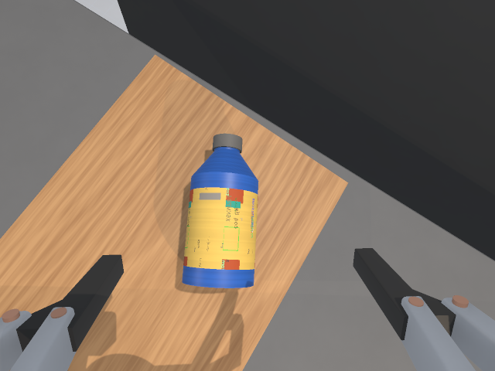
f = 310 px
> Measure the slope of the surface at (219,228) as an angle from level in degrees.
7
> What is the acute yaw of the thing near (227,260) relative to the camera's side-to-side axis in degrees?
87
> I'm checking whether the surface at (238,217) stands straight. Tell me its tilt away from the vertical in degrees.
68
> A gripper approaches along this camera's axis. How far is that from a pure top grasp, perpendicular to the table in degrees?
13
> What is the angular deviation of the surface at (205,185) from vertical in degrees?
55
